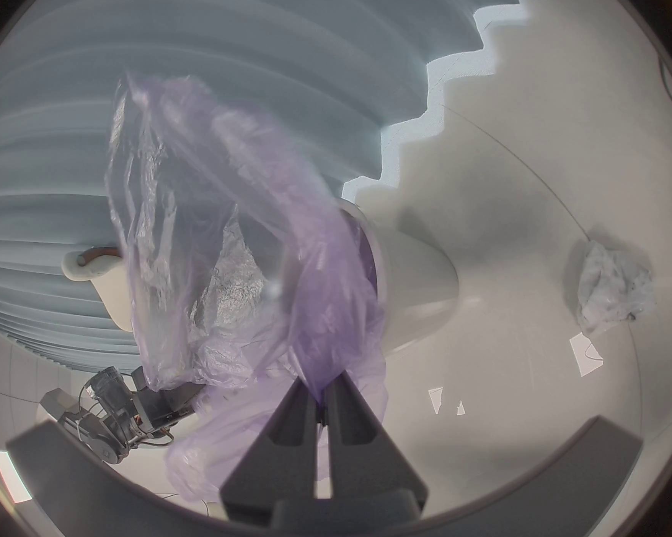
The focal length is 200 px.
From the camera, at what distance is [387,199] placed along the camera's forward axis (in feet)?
1.480

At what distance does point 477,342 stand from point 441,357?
2.89 inches

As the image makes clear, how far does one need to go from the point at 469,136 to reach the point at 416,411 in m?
0.542

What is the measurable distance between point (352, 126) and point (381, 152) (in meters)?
0.118

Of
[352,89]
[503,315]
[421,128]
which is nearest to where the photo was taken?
[503,315]

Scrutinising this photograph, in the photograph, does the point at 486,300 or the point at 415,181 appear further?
the point at 415,181

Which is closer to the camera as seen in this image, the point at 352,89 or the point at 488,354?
the point at 488,354

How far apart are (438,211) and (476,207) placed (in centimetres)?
7.4

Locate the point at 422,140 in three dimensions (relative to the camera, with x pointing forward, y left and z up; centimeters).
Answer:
(36.5, -19.0, 27.7)

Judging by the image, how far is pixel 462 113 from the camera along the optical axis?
11.17 inches

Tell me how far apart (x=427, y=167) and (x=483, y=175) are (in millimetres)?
120

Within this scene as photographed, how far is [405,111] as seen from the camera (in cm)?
34.0

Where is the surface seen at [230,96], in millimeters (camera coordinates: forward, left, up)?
(224, 162, 273)

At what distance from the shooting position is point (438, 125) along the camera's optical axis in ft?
1.087

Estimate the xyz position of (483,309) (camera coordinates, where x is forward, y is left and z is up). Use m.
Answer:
(0.270, -0.235, -0.065)

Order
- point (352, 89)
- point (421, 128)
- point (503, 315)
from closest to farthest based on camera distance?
point (503, 315) → point (352, 89) → point (421, 128)

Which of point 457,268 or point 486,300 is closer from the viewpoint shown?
point 486,300

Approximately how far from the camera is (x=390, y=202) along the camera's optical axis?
44.4 centimetres

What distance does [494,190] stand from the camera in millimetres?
262

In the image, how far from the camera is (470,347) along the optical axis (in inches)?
10.84

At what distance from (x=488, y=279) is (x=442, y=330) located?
121 millimetres

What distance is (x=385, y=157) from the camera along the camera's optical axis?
0.444m

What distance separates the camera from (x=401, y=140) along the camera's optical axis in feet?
1.325
